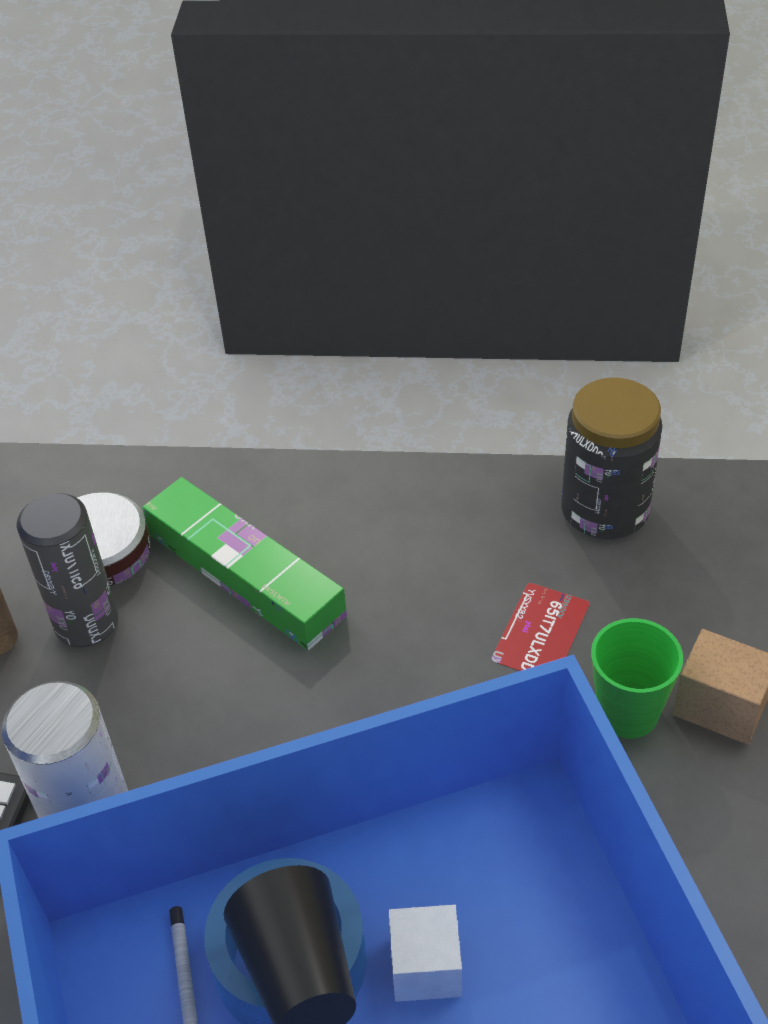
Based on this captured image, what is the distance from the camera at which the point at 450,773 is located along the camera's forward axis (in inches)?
39.09

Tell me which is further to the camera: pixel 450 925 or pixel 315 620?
pixel 315 620

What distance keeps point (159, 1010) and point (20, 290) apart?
7.126ft

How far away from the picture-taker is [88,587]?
107.1 centimetres

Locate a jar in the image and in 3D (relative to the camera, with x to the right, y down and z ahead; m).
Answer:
(611, 457), at (0.180, -0.043, 1.093)

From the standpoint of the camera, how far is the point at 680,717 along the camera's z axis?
1051 mm

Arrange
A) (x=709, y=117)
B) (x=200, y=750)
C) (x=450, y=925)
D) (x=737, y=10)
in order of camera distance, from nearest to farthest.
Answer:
(x=450, y=925) → (x=200, y=750) → (x=709, y=117) → (x=737, y=10)

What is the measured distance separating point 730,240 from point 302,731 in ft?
6.863

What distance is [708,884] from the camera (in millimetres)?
961

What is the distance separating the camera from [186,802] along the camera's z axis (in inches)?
35.76

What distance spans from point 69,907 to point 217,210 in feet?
5.518

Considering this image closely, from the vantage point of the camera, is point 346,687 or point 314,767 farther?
point 346,687

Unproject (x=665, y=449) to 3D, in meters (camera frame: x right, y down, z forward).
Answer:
(0.503, -0.112, 2.468)

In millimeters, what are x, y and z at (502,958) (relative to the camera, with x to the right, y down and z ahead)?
(80, 300, 929)

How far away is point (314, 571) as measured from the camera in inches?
43.91

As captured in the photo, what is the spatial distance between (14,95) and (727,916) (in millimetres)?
2954

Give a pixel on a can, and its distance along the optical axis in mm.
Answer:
(61, 748), 914 mm

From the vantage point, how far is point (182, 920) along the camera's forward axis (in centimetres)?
94.9

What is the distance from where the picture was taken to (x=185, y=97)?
226.6 cm
